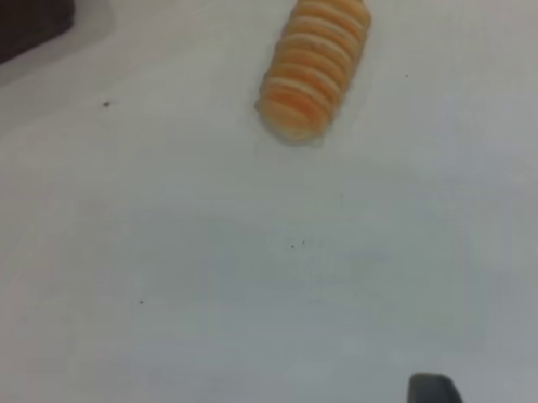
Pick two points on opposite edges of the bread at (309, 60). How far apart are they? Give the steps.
True size ~ 6.3 cm
Edges: (276, 46), (351, 79)
Size in pixels = sqrt((351 - 276)**2 + (79 - 46)**2) = 82 px
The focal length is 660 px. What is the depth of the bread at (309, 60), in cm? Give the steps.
Distance from the camera = focal length * true size / size in pixels = 660 * 6.3 / 82 = 50.7 cm
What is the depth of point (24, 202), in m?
0.483
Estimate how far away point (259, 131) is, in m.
0.517
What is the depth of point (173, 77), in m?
0.538
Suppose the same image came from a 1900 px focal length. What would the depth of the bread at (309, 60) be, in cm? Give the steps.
Distance from the camera = focal length * true size / size in pixels = 1900 * 6.3 / 82 = 146.0 cm
